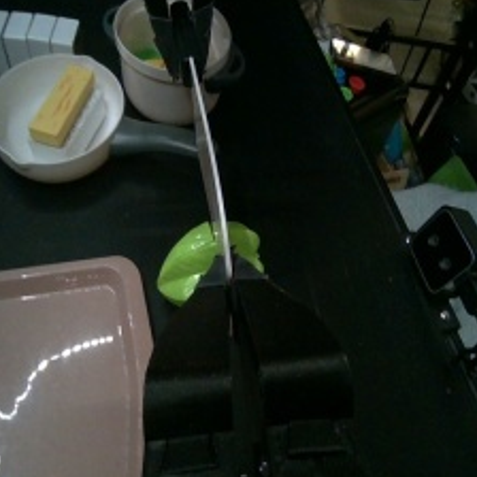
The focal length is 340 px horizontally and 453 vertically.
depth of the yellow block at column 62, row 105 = 0.287m
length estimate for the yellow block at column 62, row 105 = 0.074m
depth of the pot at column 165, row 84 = 0.305m
